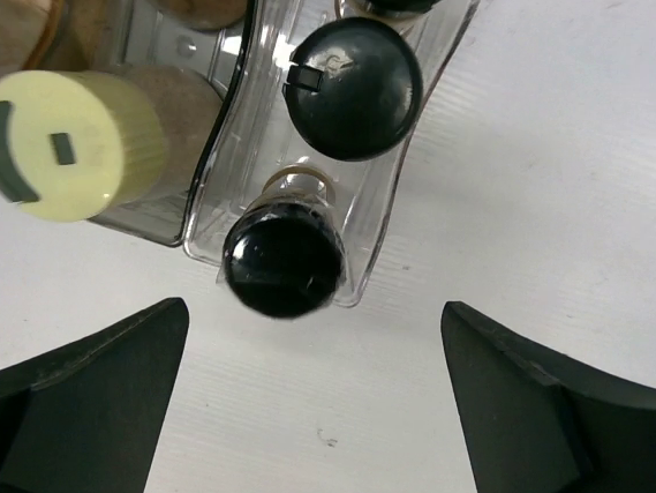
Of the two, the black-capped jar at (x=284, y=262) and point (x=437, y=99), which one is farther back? Point (x=437, y=99)
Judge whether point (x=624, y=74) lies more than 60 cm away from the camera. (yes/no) No
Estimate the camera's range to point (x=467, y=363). 12.1 cm
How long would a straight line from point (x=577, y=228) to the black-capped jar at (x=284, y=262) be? 19.5 cm
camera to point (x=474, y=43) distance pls 22.5 cm
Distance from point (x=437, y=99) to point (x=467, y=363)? 15.6 cm
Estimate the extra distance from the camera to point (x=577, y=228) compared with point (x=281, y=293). 12.1 cm
